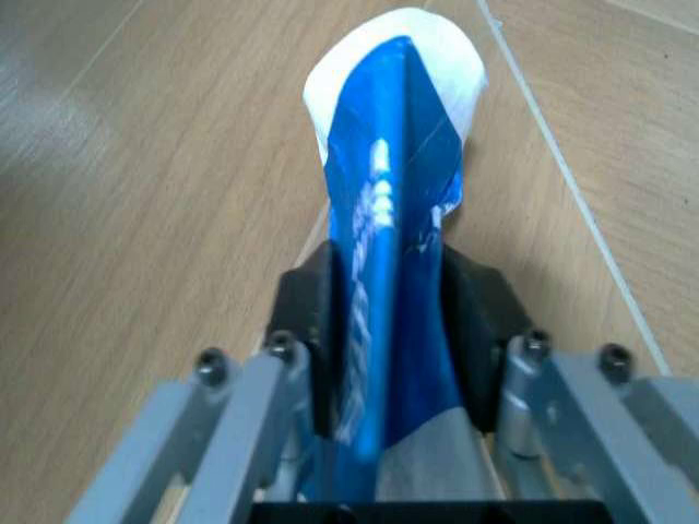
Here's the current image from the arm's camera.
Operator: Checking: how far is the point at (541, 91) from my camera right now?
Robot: approx. 0.154 meters
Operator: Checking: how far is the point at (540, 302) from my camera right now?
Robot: approx. 0.126 meters
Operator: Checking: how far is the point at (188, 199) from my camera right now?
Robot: approx. 0.153 meters
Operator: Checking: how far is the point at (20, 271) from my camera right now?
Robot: approx. 0.149 meters
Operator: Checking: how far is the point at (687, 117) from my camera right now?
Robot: approx. 0.143 meters
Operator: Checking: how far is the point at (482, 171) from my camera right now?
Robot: approx. 0.144 meters
